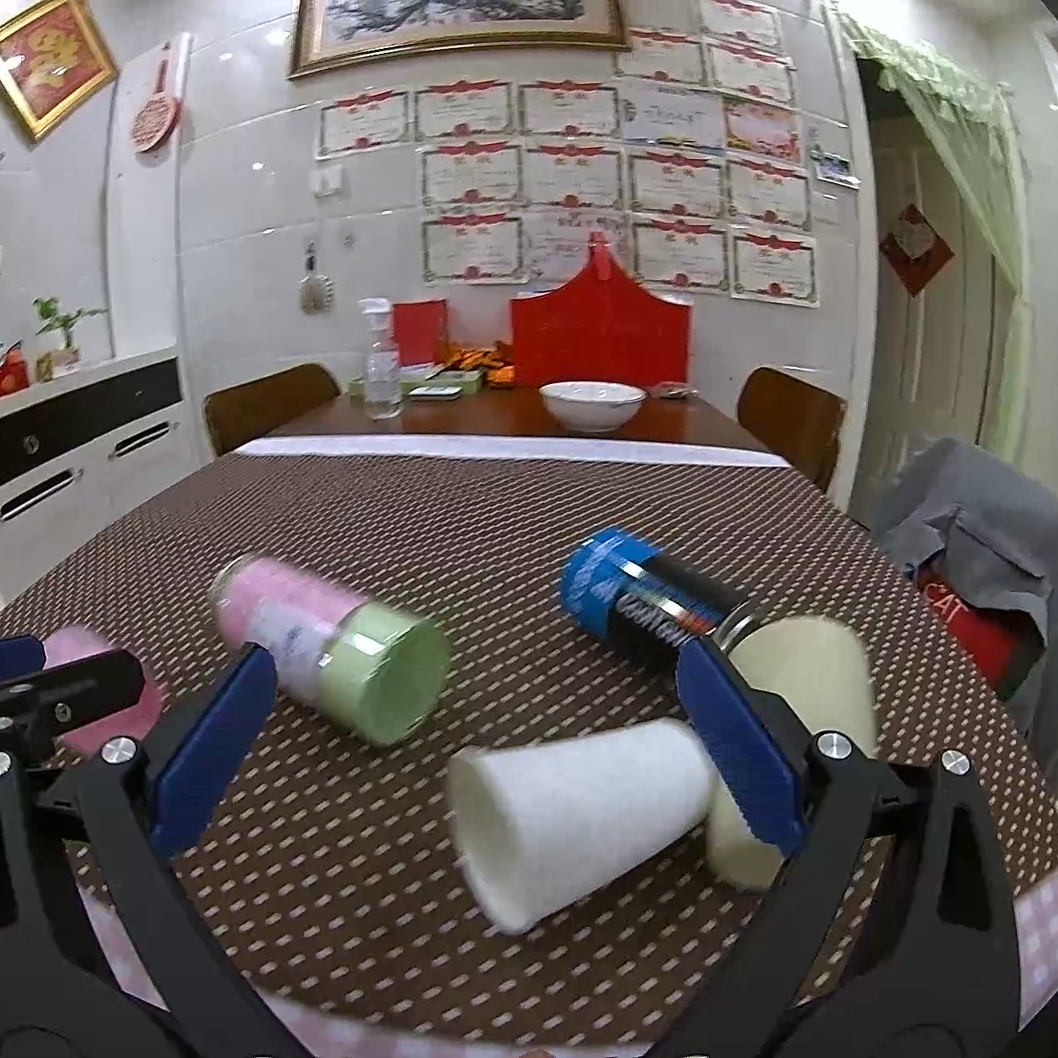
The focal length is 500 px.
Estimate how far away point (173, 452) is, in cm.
143.5
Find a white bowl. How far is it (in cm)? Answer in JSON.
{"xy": [584, 405], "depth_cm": 74.4}
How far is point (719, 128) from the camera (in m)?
0.969
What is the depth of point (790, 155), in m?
0.952
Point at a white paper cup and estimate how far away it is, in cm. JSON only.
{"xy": [553, 820], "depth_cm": 13.1}
